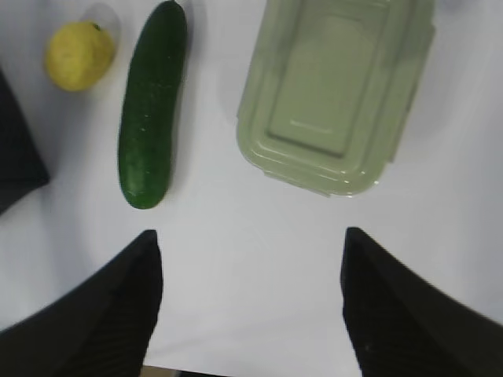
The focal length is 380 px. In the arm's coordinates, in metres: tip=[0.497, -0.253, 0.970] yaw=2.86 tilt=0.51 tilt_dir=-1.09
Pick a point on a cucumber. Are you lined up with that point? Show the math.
Cucumber: pixel (158, 62)
Spot straight below the gripper: (333, 190)
Error right in the image ≈ -0.136 m
Error up in the image ≈ 0.101 m
Image right, in the arm's axes = (cos(yaw), sin(yaw)) = (cos(2.86), sin(2.86)) = (-0.961, 0.278)
Image up, in the arm's axes = (-sin(yaw), cos(yaw)) = (-0.278, -0.961)
Move = error right * image right + error up * image up = -0.136 * (-0.961, 0.278) + 0.101 * (-0.278, -0.961) = (0.103, -0.135) m
Goal = tip + move = (0.497, -0.253) + (0.103, -0.135) = (0.600, -0.388) m
Distance to move = sqrt(0.103^2 + (-0.135)^2) = 0.170 m
Lined up (within 0.02 m)? 0.170 >= 0.02, so no
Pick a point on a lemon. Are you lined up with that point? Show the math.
Lemon: pixel (81, 50)
Spot straight below the gripper: (333, 190)
Error right in the image ≈ -0.213 m
Error up in the image ≈ 0.116 m
Image right, in the arm's axes = (cos(yaw), sin(yaw)) = (cos(2.86), sin(2.86)) = (-0.961, 0.278)
Image up, in the arm's axes = (-sin(yaw), cos(yaw)) = (-0.278, -0.961)
Move = error right * image right + error up * image up = -0.213 * (-0.961, 0.278) + 0.116 * (-0.278, -0.961) = (0.172, -0.171) m
Goal = tip + move = (0.497, -0.253) + (0.172, -0.171) = (0.669, -0.424) m
Distance to move = sqrt(0.172^2 + (-0.171)^2) = 0.243 m
Lined up (within 0.02 m)? 0.243 >= 0.02, so no
